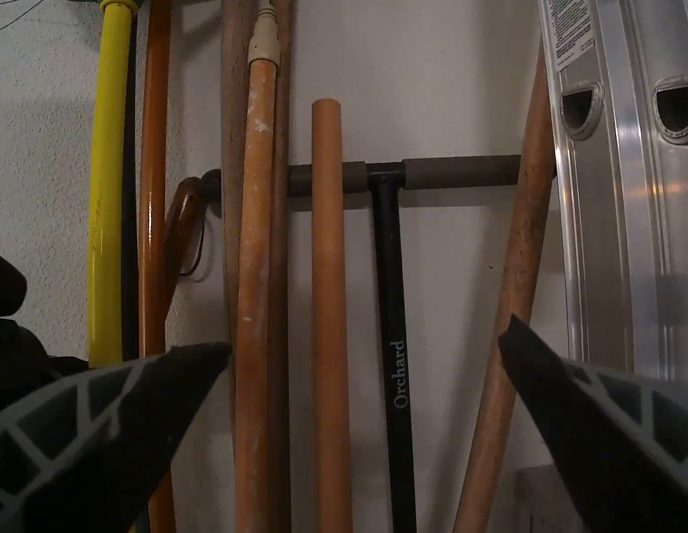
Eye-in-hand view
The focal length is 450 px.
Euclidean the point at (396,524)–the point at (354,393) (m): 0.172
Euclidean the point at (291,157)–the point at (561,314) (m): 0.398
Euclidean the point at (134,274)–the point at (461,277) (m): 0.365
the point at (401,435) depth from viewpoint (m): 0.523
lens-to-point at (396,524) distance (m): 0.531
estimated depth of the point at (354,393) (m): 0.533
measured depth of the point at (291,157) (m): 0.493
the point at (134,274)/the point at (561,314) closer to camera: point at (134,274)
